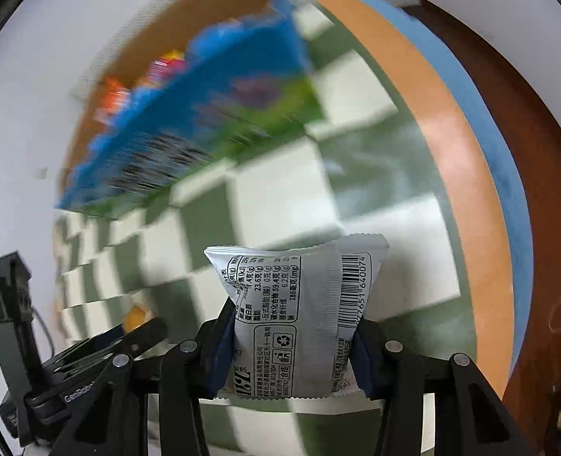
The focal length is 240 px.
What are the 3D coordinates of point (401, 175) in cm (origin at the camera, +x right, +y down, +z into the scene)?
(8.4, -3.8, 14.8)

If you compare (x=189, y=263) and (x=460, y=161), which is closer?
(x=460, y=161)

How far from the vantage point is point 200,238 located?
0.217 metres

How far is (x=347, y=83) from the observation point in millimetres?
171

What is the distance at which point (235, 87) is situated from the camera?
154mm

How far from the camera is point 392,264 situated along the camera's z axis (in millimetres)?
146

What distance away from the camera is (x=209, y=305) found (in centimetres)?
20.9

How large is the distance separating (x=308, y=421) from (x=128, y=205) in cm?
32.3

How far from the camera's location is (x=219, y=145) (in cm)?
21.3

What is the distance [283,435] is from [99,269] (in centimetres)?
35.1

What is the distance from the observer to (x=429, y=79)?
0.450ft

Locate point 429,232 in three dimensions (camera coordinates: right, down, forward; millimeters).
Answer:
(99, 2, 137)

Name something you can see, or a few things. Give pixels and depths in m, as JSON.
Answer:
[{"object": "silver snack packet", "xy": [295, 317], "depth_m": 0.087}]

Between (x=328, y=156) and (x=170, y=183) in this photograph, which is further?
(x=170, y=183)

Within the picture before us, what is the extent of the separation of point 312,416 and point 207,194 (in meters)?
0.227

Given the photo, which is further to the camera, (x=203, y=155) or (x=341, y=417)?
(x=203, y=155)

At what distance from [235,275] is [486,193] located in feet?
0.561

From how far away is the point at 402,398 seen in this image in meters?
0.048
